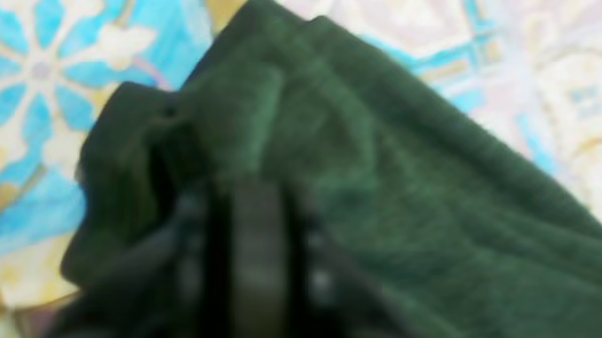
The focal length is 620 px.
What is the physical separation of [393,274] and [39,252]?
9.5cm

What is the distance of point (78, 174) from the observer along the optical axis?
0.166 m

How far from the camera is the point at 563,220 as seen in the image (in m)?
0.177

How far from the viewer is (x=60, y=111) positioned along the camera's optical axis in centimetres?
16.9

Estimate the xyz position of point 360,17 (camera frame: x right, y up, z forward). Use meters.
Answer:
(0.017, 0.043, 0.191)

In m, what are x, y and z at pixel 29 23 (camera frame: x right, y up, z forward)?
(-0.075, 0.039, 0.172)

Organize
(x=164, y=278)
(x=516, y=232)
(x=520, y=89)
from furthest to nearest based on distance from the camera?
(x=520, y=89), (x=516, y=232), (x=164, y=278)

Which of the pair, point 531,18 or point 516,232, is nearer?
point 516,232

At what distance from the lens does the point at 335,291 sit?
88 mm

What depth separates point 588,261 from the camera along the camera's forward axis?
0.174 metres

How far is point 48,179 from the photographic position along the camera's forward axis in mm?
165

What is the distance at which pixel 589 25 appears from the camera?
8.05 inches

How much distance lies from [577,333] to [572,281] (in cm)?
1.5

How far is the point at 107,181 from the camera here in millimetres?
164

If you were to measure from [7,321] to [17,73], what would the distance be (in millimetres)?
67

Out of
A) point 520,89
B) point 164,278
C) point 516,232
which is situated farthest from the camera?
point 520,89

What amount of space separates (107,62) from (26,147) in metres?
0.032

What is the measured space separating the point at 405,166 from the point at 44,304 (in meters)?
0.103

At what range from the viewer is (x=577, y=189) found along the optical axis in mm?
193

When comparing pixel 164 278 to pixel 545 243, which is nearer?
pixel 164 278

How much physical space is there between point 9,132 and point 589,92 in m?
0.169

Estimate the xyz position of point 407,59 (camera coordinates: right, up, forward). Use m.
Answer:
(0.030, 0.031, 0.191)
